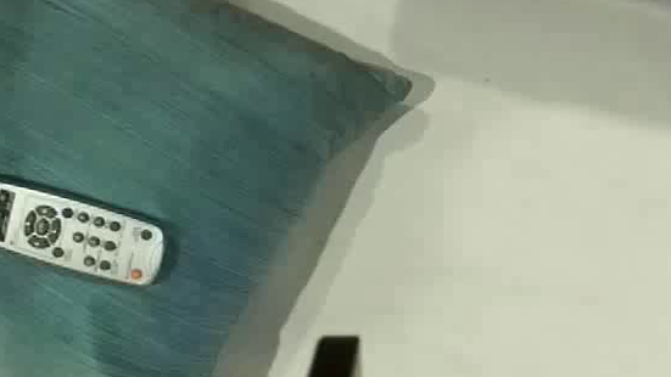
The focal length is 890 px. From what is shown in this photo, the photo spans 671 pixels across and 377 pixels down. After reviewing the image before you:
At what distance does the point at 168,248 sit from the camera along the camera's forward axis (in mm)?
643

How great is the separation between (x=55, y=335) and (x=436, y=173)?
31.1cm

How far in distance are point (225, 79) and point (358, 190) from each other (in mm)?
154

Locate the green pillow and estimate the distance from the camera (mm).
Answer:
(133,69), 646 mm

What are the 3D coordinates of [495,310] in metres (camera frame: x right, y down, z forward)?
(0.130, 0.100, 0.715)

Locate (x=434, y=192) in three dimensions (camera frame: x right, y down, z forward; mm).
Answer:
(81, 4, 726)

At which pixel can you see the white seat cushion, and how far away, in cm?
(570,241), 69.9 cm

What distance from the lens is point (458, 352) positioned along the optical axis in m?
0.722

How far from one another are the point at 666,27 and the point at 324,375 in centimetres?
62.0

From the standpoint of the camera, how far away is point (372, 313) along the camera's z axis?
2.425 ft

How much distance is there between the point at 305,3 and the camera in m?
0.753

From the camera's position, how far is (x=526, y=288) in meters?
0.708

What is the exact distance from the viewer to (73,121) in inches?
25.38

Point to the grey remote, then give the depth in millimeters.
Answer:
(42, 229), 624 millimeters

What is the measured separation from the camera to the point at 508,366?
2.334ft

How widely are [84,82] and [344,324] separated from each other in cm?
27.4

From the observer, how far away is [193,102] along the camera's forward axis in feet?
2.114
